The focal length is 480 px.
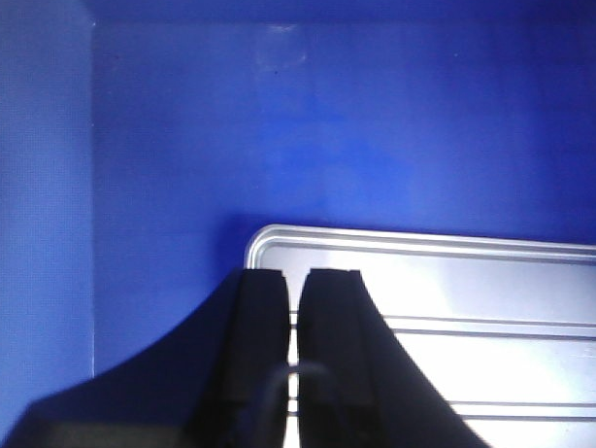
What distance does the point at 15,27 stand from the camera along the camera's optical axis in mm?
197

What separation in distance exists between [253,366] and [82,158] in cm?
21.5

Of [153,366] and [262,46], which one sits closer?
[153,366]

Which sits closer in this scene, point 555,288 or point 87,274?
point 87,274

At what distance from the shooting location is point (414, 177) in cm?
29.9

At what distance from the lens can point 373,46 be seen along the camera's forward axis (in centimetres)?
30.4

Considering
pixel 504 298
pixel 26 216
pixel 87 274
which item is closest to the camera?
pixel 26 216

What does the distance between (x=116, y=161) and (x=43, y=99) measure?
0.071 metres

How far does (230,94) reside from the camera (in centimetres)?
28.6

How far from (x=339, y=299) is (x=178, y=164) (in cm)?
21.8

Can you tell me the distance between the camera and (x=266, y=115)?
0.929 feet

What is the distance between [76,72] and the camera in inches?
9.85

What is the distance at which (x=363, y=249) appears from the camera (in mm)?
284

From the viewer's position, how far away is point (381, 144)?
297 mm

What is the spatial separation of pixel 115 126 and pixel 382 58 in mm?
173

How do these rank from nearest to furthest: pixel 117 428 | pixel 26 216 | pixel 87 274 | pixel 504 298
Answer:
pixel 117 428 → pixel 26 216 → pixel 87 274 → pixel 504 298

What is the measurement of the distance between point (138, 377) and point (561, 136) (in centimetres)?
32.9

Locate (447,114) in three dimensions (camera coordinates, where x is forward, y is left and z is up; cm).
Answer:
(31.0, -9.6, 7.1)

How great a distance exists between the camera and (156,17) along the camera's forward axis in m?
0.293

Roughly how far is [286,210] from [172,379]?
0.714ft

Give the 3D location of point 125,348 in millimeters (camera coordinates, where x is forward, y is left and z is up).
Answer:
(255, 91, -65)

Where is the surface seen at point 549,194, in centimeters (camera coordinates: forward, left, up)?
(31.4, -16.2, 1.9)

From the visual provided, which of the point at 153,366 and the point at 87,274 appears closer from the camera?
the point at 153,366
